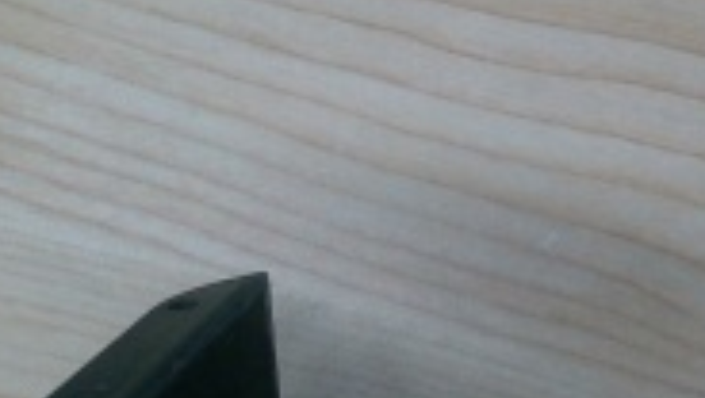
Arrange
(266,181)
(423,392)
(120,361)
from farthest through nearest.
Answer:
(266,181), (423,392), (120,361)

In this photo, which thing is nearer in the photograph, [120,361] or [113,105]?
[120,361]

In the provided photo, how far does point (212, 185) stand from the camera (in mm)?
130

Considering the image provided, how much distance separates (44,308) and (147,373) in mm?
57

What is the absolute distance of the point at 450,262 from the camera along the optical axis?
0.380ft

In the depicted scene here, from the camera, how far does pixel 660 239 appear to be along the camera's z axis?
0.111m

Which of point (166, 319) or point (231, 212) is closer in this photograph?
point (166, 319)

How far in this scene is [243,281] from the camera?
0.093 metres

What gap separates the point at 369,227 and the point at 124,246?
35mm

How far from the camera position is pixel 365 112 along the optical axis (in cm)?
13.2

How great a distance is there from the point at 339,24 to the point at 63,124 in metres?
0.045

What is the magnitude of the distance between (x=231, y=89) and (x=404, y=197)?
0.035 meters

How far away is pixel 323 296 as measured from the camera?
4.61 inches

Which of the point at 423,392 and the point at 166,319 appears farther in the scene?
the point at 423,392

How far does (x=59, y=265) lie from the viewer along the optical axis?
5.04 inches

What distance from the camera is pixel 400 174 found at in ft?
0.409

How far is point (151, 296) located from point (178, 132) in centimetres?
2.7

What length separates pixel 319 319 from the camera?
0.115 m

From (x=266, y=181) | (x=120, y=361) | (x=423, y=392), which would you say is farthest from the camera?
(x=266, y=181)

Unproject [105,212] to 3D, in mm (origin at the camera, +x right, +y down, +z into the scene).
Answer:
(-35, 2, 131)

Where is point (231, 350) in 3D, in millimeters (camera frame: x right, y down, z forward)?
(-11, 15, 84)

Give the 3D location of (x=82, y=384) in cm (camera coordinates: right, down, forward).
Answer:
(-2.2, 1.5, 7.3)

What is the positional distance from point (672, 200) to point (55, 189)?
0.299 feet
